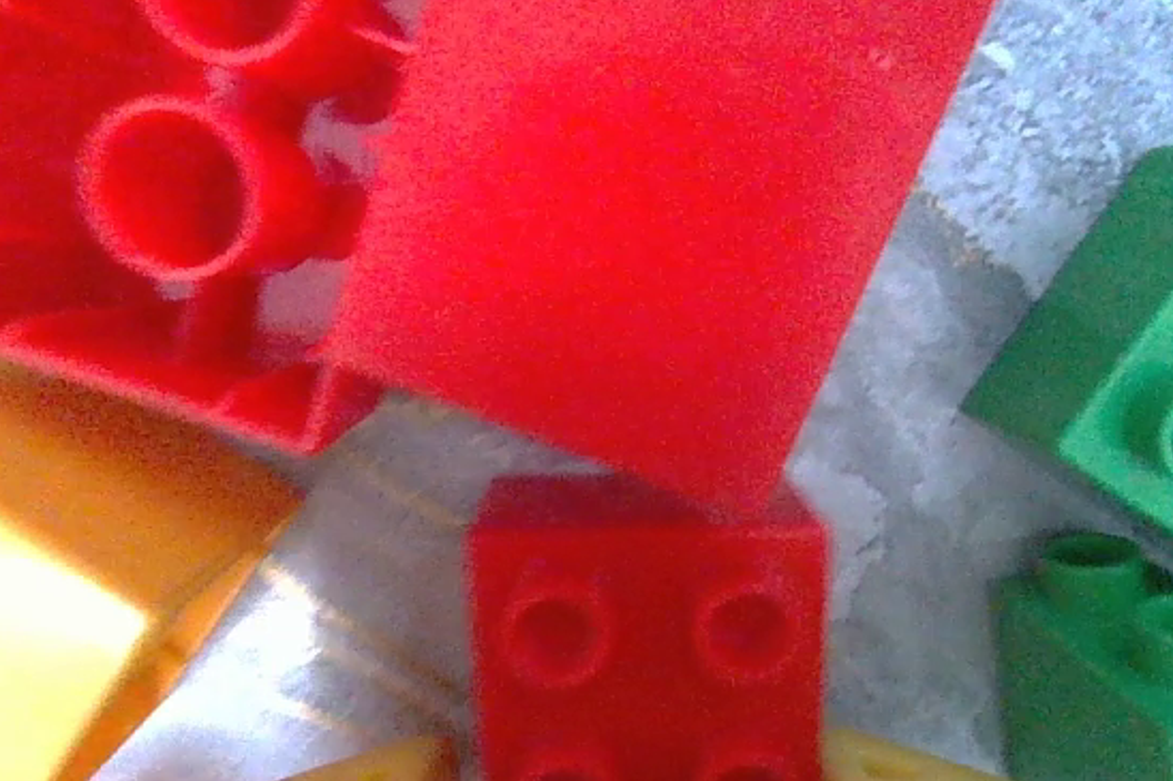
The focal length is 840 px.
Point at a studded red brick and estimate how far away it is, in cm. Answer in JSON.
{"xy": [647, 734], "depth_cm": 7.7}
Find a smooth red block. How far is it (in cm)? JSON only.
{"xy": [647, 200], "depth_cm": 5.3}
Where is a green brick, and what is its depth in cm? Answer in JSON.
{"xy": [1171, 371], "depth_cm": 6.9}
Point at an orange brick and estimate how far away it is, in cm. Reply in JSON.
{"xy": [80, 649], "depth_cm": 6.0}
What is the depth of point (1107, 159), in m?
0.083
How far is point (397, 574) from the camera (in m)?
0.092
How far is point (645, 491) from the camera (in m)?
0.082
